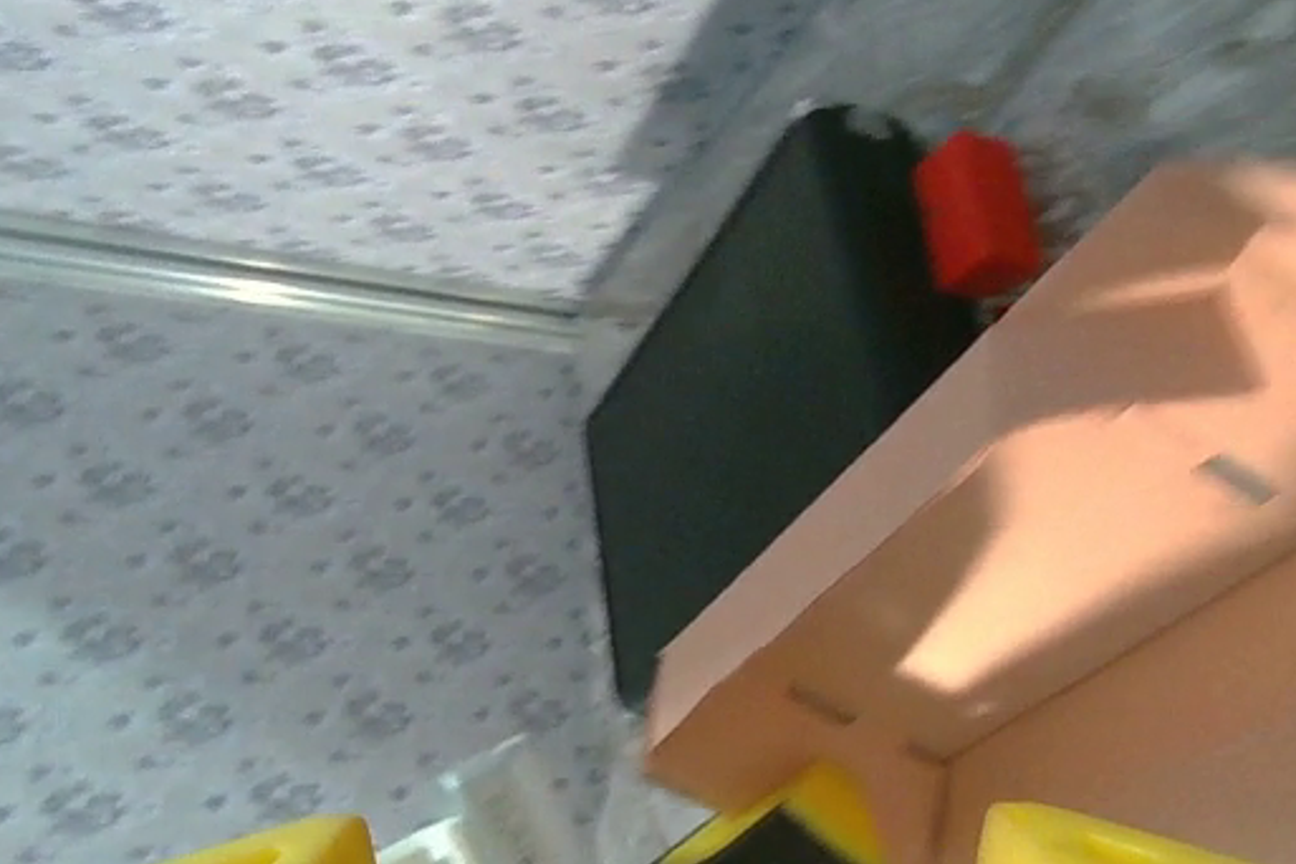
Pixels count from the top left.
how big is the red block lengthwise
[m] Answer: About 0.067 m.
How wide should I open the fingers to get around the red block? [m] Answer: About 0.042 m.
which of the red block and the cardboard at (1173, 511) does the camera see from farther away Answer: The red block.
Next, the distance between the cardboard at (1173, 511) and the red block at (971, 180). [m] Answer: About 0.206 m.
